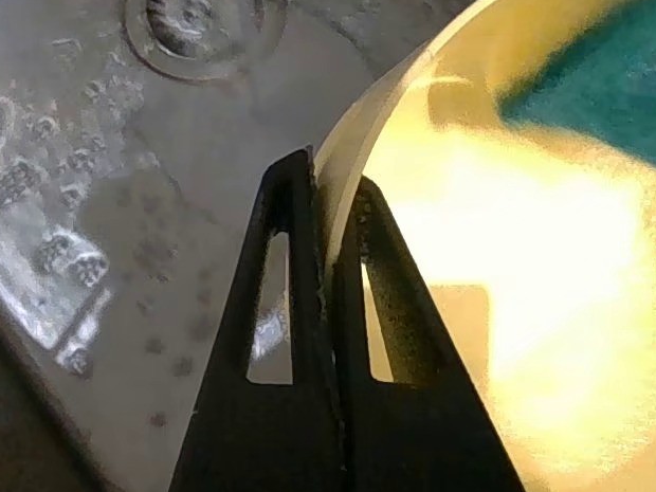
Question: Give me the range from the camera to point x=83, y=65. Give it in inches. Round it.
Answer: roughly 16 inches

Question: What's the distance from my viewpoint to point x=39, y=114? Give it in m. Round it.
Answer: roughly 0.39 metres

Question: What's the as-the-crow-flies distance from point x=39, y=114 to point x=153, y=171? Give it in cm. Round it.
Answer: roughly 8 centimetres

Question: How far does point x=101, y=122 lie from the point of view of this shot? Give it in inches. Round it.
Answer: roughly 15 inches

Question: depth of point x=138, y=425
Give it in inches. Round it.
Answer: roughly 15 inches

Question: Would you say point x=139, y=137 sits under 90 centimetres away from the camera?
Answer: yes

